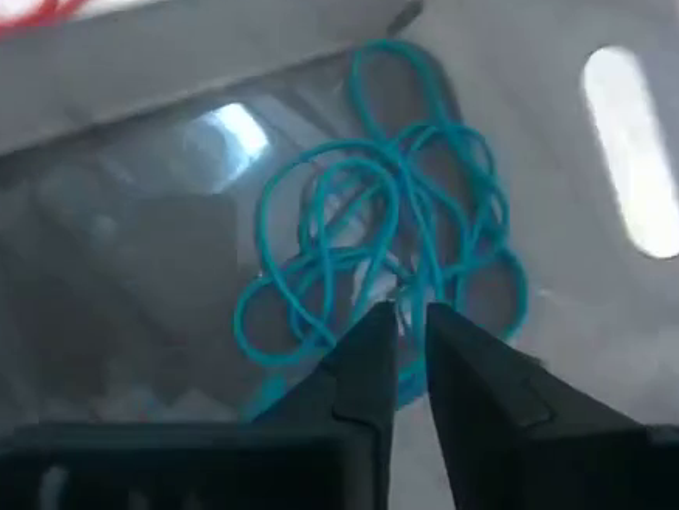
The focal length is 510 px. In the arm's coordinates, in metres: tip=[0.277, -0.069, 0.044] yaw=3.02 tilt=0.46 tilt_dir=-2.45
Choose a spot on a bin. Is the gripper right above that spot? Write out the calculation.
Bin: pixel (672, 61)
Spot straight below the gripper: (337, 285)
Offset right in the image ≈ 0.153 m
Offset up in the image ≈ 0.090 m
Image right, in the arm's axes = (cos(yaw), sin(yaw)) = (cos(3.02), sin(3.02)) = (-0.993, 0.121)
Image up, in the arm's axes = (-sin(yaw), cos(yaw)) = (-0.121, -0.993)
Move = offset right · image right + offset up · image up = 0.153 · (-0.993, 0.121) + 0.090 · (-0.121, -0.993) = (-0.163, -0.071) m
Goal = tip + move = (0.277, -0.069) + (-0.163, -0.071) = (0.114, -0.140) m
Distance to move = √((-0.163)² + (-0.071)²) = 0.178 m
Lined up (within 0.02 m)? 0.178 ≥ 0.02, so no
